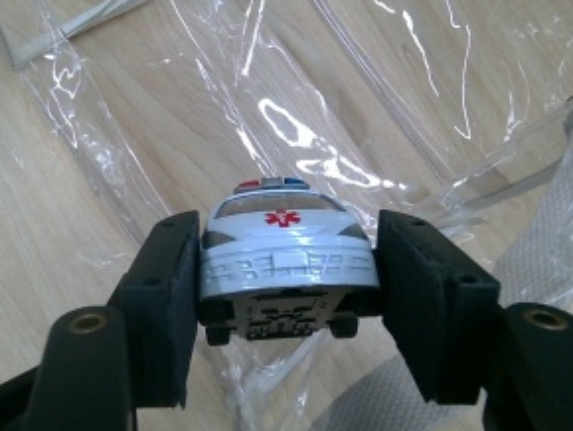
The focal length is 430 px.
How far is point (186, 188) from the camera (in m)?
0.259
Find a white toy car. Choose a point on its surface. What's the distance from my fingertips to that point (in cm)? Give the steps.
Where the fingertips would meet: pixel (285, 246), depth ≈ 11.2 cm
White toy car: pixel (289, 277), depth ≈ 8.6 cm
Ahead = object depth - fingertip depth = 8.6 - 11.2 = -2.6 cm
Right of the fingertips ≈ -0.1 cm
Down from the fingertips ≈ 0.4 cm
Straight-line distance = √(ahead² + right² + down²) = √((-2.6)² + (-0.1)² + 0.4²) = 2.6 cm
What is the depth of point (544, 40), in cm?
32.5
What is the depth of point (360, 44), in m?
0.295
